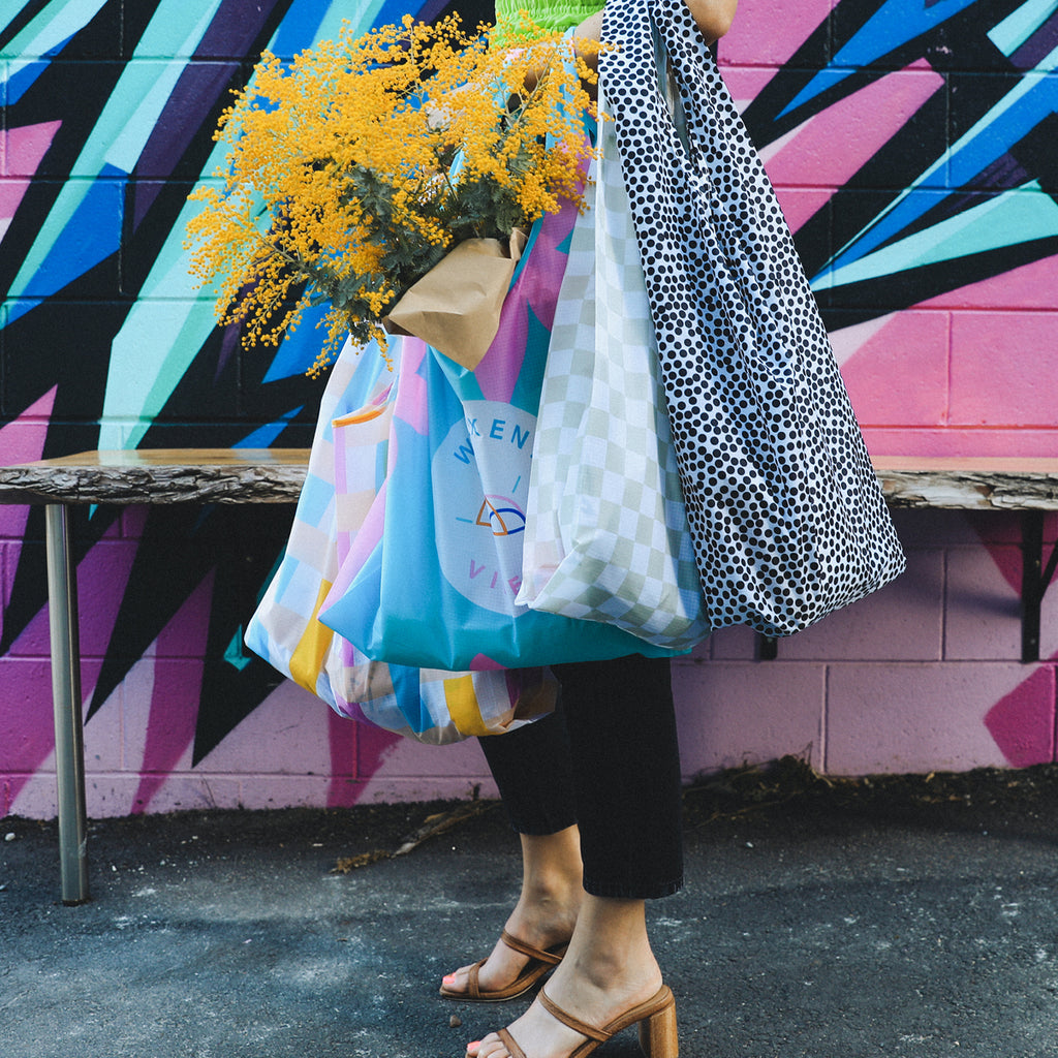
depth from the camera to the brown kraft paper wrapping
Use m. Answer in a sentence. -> From the viewpoint of this photo, the brown kraft paper wrapping is 1.42 m away.
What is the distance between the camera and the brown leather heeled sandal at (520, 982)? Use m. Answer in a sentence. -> The brown leather heeled sandal at (520, 982) has a depth from the camera of 1.83 m.
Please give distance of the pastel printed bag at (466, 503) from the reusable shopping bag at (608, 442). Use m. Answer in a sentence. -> The segment joining the pastel printed bag at (466, 503) and the reusable shopping bag at (608, 442) has a length of 0.18 m.
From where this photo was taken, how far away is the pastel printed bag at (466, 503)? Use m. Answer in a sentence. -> The pastel printed bag at (466, 503) has a depth from the camera of 1.52 m.
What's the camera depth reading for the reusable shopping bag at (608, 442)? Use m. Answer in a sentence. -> The distance from the camera to the reusable shopping bag at (608, 442) is 1.43 m.
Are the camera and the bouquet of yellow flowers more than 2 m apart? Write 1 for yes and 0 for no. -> 0
